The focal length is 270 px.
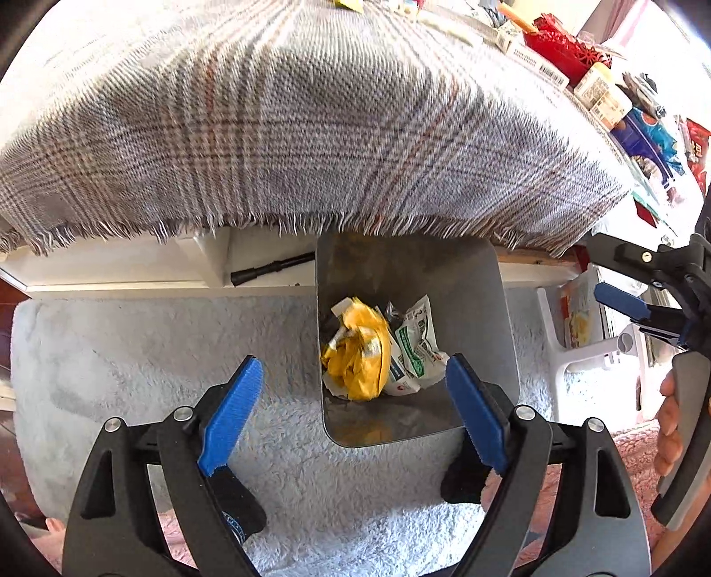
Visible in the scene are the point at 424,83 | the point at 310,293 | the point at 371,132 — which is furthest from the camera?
the point at 310,293

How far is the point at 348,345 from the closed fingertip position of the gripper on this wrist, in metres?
0.178

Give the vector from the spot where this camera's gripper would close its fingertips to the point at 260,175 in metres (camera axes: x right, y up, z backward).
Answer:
(-0.061, 0.106, -0.027)

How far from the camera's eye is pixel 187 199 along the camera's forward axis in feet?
0.526

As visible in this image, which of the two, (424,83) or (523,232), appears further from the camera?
(523,232)

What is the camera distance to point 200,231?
7.99 inches

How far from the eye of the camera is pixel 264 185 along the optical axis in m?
0.167

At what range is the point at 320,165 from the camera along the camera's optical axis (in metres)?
0.159

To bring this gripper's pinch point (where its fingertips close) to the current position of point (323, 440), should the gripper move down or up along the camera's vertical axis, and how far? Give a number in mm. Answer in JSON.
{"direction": "down", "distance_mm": 203}

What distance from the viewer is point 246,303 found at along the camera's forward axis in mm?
413

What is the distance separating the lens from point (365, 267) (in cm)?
38.8

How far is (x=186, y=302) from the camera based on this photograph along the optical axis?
0.389m

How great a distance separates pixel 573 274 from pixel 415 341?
54.9 centimetres

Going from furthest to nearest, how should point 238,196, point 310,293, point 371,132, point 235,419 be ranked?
point 310,293 → point 238,196 → point 371,132 → point 235,419

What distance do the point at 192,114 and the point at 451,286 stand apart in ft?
1.095

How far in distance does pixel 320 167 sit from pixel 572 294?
2.300 feet

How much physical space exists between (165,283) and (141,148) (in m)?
0.321

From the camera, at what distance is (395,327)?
40.9 cm

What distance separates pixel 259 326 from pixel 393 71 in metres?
0.388

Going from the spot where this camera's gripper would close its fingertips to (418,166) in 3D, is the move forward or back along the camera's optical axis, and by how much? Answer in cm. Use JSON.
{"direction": "forward", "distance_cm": 3.6}

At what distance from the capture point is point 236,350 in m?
0.390

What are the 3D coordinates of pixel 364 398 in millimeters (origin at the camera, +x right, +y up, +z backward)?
(10, -129, -297)

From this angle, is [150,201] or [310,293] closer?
[150,201]

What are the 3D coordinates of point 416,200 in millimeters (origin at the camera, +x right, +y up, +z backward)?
(47, 68, -205)

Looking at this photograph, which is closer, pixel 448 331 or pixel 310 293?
pixel 448 331

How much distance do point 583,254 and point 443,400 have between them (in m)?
0.613

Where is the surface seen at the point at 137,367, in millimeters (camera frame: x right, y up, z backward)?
(-372, -138, -339)
